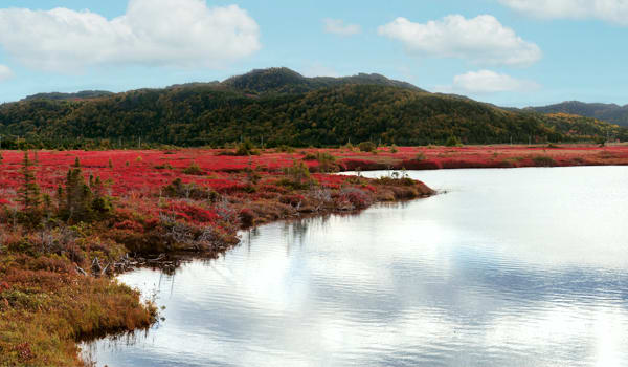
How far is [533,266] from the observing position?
23.6m

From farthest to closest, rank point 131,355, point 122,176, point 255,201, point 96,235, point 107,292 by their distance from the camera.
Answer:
point 122,176
point 255,201
point 96,235
point 107,292
point 131,355

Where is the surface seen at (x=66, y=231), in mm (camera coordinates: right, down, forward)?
(-9535, 1835, 20875)

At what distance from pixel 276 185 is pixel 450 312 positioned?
97.2ft

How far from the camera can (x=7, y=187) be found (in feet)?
118

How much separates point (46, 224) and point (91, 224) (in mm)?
2127

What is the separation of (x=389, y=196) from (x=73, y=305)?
37009 mm

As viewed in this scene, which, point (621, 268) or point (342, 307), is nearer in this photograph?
point (342, 307)

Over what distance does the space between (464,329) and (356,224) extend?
19.7 meters

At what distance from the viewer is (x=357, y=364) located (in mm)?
13328

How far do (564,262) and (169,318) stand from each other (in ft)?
57.7

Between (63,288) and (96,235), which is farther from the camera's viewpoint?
(96,235)

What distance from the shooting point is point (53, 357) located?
11430 millimetres

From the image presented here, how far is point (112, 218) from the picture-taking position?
83.7 feet

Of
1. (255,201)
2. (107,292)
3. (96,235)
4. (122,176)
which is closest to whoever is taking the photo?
(107,292)

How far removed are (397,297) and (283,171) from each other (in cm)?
3801

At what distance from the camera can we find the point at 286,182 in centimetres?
4609

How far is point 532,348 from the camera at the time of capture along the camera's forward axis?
14.4 m

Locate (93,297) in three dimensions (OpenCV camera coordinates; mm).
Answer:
(-6232, 3212, 15328)

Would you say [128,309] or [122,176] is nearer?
[128,309]

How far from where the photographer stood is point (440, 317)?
55.1 feet

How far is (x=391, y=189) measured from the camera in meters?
52.0

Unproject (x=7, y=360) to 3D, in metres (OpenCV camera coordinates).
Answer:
(-6.03, 3.47, 10.67)
